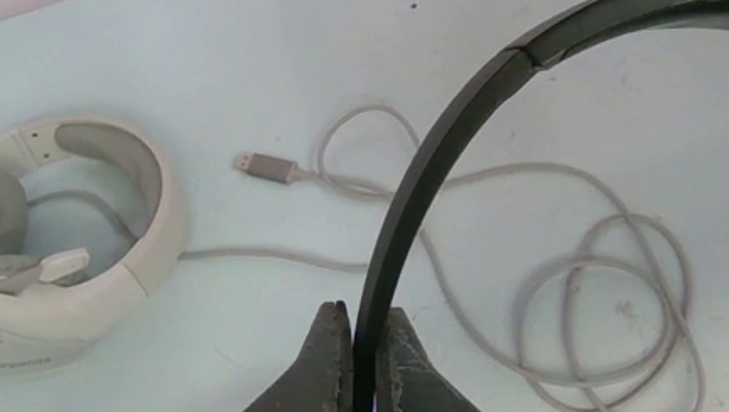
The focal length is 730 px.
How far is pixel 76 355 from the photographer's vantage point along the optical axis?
49.0 cm

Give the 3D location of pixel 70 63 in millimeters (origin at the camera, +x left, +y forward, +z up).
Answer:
(257, 642, 124)

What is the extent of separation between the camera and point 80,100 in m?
0.620

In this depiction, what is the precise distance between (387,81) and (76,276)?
272 millimetres

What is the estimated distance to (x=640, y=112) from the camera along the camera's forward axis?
530mm

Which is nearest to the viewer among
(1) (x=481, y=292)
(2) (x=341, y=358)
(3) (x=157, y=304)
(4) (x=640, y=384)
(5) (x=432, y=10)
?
(2) (x=341, y=358)

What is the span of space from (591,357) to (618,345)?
0.019m

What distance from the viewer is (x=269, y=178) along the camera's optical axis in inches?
21.74

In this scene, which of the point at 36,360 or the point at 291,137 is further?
the point at 291,137

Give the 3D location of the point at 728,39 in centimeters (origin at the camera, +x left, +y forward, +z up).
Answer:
(-27.6, 54.6, 12.6)

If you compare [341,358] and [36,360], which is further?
[36,360]

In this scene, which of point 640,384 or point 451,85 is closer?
point 640,384

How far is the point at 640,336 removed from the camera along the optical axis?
45.6cm

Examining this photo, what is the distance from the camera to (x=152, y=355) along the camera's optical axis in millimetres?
504

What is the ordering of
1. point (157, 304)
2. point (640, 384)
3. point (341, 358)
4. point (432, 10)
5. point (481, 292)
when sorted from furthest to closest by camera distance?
point (432, 10) > point (157, 304) > point (481, 292) > point (640, 384) > point (341, 358)

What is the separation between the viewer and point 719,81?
531 mm

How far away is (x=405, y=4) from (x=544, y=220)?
0.227 meters

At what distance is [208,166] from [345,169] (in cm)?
10.9

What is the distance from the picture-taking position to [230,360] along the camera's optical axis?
1.618 ft

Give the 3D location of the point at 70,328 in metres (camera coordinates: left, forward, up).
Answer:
(0.186, 0.459, -0.078)

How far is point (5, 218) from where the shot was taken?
1.760 ft

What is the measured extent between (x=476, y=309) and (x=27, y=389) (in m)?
0.318

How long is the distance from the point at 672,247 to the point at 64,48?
528 millimetres
